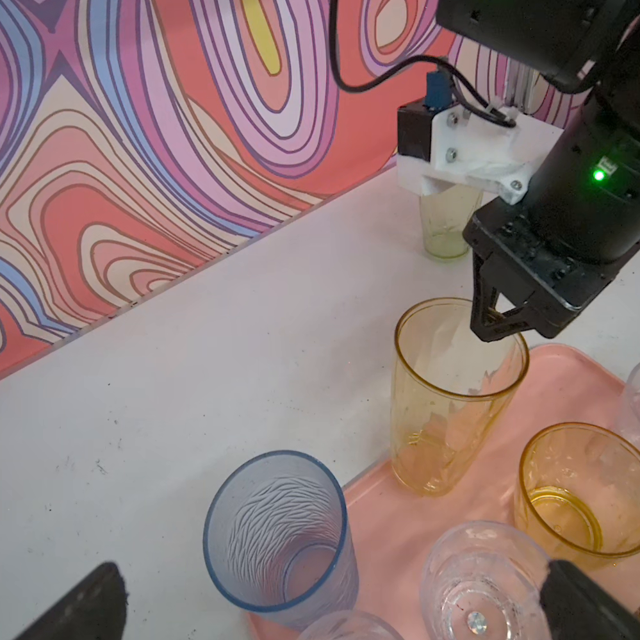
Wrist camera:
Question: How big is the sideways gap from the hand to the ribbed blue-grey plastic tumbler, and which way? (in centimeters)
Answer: 3.0 to the left

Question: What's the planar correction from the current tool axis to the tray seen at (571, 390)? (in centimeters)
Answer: 23.0 to the right, then 13.7 down

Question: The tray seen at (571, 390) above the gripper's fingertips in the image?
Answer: yes

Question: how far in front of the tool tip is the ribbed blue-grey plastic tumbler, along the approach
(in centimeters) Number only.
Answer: 15.9

